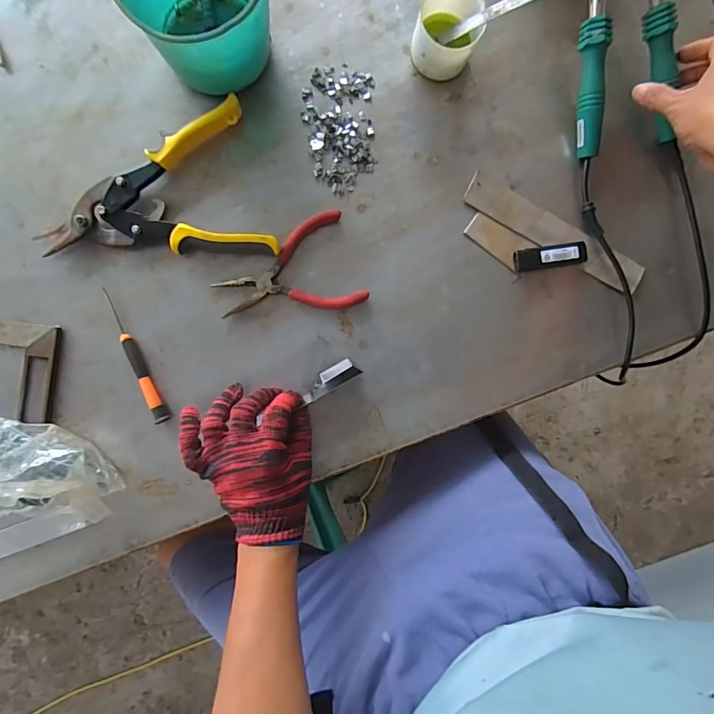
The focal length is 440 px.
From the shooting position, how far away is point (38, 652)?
1.131 m

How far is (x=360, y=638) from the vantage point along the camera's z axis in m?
0.445

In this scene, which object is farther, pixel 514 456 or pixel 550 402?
pixel 550 402

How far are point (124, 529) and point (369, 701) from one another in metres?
0.293

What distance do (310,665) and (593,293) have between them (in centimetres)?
50.1

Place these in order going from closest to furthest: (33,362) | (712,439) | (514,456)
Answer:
(33,362)
(514,456)
(712,439)

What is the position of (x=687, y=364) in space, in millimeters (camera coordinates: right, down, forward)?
(986, 22, 1320)

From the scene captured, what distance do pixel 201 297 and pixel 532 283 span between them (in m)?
0.354

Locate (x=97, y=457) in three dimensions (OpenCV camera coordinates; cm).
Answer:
(-25.4, 9.9, 43.3)

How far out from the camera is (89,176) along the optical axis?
17.84 inches

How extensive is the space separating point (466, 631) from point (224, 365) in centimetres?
34.0

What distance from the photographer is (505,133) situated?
0.481 m

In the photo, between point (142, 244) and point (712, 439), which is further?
point (712, 439)

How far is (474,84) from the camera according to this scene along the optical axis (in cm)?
47.7

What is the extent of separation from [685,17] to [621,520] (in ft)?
4.073

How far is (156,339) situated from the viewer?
451 mm

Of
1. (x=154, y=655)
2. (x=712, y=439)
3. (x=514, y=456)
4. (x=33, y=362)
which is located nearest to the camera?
(x=33, y=362)

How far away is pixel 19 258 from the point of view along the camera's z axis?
44.5 centimetres

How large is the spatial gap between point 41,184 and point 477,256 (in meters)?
0.452

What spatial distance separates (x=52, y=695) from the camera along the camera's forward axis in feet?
3.741

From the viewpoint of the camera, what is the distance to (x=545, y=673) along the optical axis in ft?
0.931

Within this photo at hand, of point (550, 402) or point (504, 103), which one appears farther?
point (550, 402)

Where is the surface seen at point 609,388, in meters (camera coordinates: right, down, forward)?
(0.735, 0.093, 1.287)
